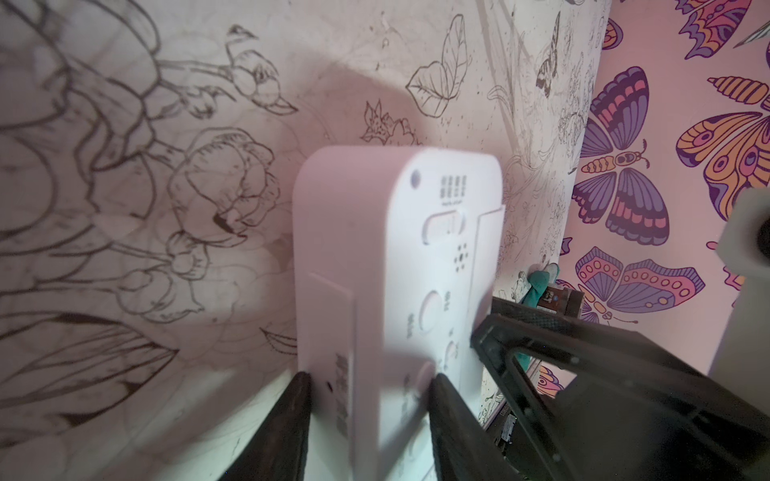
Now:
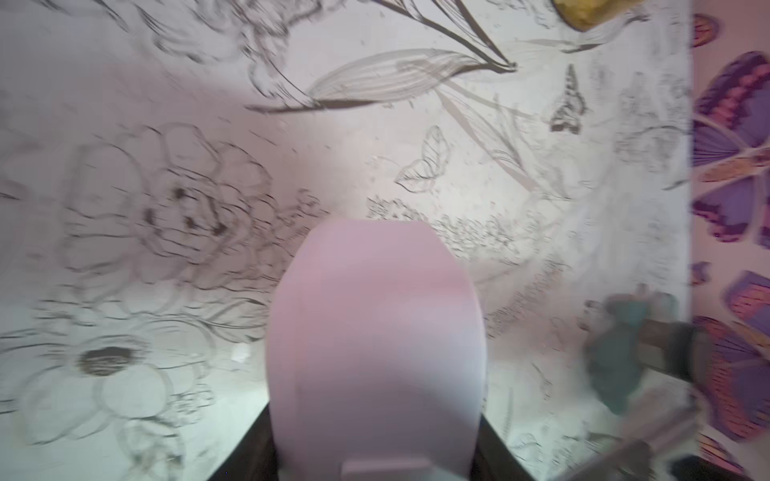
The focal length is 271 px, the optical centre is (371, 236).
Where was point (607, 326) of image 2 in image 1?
[524, 292]
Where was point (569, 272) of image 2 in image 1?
[516, 244]
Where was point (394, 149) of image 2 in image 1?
[411, 23]
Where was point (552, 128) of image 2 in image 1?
[537, 81]
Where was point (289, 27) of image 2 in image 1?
out of view
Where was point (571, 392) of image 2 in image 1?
hidden
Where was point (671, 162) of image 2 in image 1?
[575, 150]
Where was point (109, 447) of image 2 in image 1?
out of view
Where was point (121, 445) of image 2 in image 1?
out of view
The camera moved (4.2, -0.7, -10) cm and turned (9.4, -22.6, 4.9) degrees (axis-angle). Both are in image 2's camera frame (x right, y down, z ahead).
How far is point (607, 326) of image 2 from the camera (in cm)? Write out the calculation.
Same point in image 1: (524, 292)
Lens distortion: small
Without the rotation = (524, 292) rotated by (-9.4, 22.6, -4.9) degrees = (747, 351)
Shift in x = 747 - 607 = 140 px
Pixels from centre = 747 - 371 = 376 px
Depth = (focal length * move right - pixels from centre * move ahead) / shift = (271 * 4.2 - 376 * (-10)) / 140 = (1138.2 - (-3760)) / 140 = 4898.2 / 140 = 35.0 cm
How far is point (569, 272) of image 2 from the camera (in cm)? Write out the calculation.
Same point in image 1: (516, 244)
Lens distortion: small
Without the rotation = (516, 244) rotated by (-9.4, 22.6, -4.9) degrees = (711, 278)
Shift in x = 711 - 569 = 142 px
Pixels from centre = 711 - 371 = 340 px
Depth = (focal length * move right - pixels from centre * move ahead) / shift = (271 * 4.2 - 340 * (-10)) / 142 = (1138.2 - (-3400)) / 142 = 4538.2 / 142 = 32.0 cm
